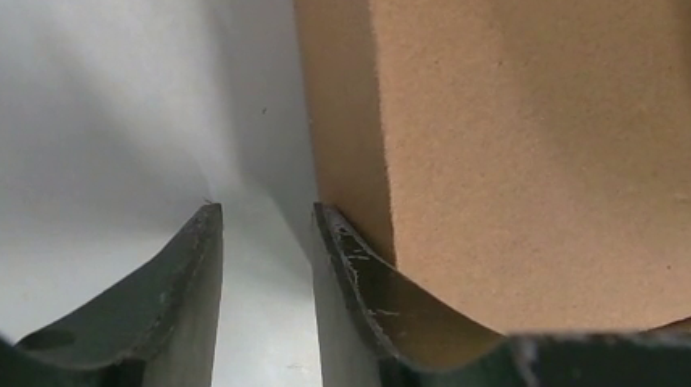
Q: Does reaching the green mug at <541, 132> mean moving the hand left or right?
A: no green mug in this image
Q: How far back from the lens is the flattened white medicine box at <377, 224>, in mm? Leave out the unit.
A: can't see any flattened white medicine box
